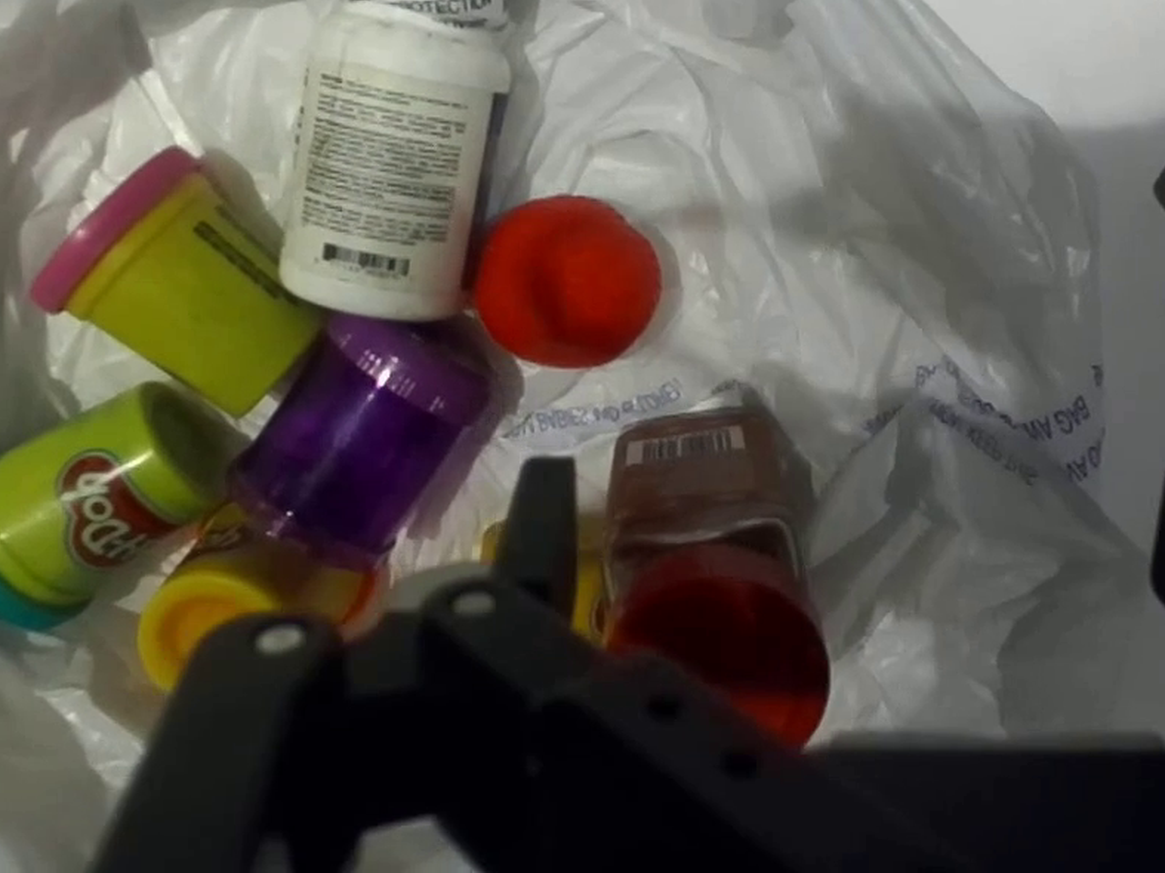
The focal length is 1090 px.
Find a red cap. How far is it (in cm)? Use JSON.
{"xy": [711, 608], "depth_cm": 20.0}
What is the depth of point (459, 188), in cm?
24.1
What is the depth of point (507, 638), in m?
0.109
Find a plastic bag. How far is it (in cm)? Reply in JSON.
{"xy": [65, 31], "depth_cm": 24.8}
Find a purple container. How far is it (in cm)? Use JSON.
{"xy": [382, 404], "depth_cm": 25.2}
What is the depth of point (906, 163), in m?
0.238
